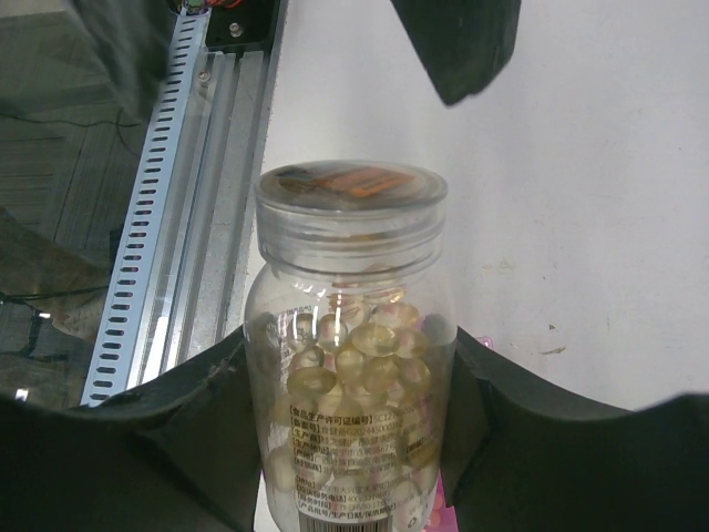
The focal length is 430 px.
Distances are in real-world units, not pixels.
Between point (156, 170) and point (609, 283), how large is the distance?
0.393 m

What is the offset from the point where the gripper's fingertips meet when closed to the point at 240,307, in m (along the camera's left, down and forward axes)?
(0.091, 0.013, 0.197)

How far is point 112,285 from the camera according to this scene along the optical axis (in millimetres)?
375

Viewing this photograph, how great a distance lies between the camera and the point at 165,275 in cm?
36.8

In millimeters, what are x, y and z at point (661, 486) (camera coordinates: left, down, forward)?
(-29, 20, 40)

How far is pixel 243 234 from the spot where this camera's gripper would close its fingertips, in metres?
0.240

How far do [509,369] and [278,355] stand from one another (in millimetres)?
50

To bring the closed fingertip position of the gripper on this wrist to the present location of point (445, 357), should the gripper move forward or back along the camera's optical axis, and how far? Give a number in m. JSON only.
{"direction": "back", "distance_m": 0.050}

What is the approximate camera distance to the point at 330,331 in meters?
0.082

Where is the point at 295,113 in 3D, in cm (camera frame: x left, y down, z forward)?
(5.5, -14.0, 38.8)

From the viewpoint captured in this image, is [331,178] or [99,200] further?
[99,200]

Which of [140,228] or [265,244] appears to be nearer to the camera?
[265,244]

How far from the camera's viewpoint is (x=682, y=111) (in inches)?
12.74

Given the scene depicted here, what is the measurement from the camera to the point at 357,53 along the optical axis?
15.59 inches

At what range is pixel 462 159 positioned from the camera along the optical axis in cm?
34.5

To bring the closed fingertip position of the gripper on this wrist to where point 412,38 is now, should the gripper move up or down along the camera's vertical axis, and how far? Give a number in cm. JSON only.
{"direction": "up", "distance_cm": 6.9}

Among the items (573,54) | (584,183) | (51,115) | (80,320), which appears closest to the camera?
(584,183)

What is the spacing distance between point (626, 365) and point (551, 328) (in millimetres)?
51

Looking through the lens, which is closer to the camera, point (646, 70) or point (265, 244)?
point (265, 244)

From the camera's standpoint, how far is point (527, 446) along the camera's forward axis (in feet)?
0.202

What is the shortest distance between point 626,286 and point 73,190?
64.50 inches

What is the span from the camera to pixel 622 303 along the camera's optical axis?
0.292 m

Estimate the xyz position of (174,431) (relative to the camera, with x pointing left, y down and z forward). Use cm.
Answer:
(2.7, 2.5, 6.5)

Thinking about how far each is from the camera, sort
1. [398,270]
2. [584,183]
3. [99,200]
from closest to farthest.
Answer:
[398,270] → [584,183] → [99,200]

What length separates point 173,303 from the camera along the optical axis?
35.8 cm

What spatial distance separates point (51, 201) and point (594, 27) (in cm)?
163.7

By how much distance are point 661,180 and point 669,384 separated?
146 millimetres
